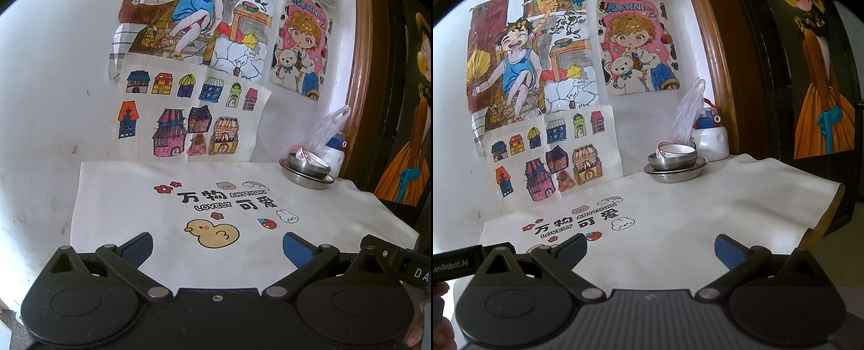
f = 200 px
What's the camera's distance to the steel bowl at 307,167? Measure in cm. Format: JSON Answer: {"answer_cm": 47.9}
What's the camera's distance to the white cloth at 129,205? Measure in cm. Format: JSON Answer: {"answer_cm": 28.4}
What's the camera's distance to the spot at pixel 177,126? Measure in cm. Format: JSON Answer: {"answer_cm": 44.6}
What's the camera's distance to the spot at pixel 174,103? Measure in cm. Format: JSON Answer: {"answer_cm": 41.7}
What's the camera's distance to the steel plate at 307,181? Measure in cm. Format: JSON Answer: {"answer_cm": 48.0}
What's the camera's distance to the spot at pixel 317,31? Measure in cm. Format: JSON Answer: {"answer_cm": 47.3}
